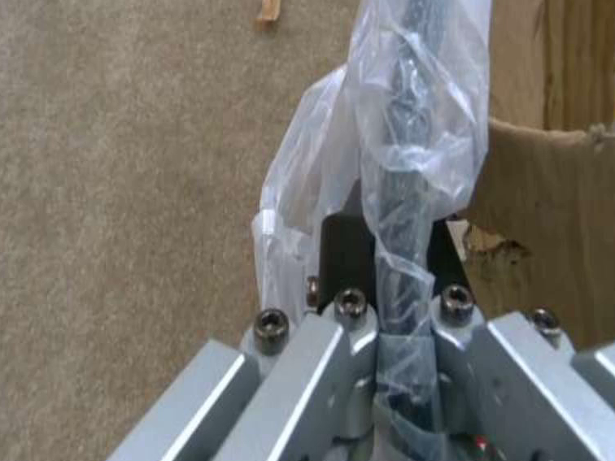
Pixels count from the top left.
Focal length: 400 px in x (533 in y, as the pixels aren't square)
How far are the spot at pixel (35, 443) and the spot at pixel (112, 35) from each other, in inches? A rough figure will do.

12 in

Quick one: depth of the spot at pixel (35, 443), in inches? A rough figure will do.

13 in

depth of the spot at pixel (112, 35)
Measure in inches. A rough figure will do.

17 in

how far is it the spot at pixel (9, 337) to the spot at pixel (144, 209)
Measure in inches. A rough figure will do.

5 in

What is the direct line distance between the spot at pixel (141, 167) and the spot at pixel (202, 161), in inches? A rough figure will do.

2 in

How far from the camera would you say the spot at pixel (272, 105) is, in inches? A rough figure will do.

17 in

Is the spot at pixel (141, 167) in excess of 9 in from the lens? Return a boolean.

true

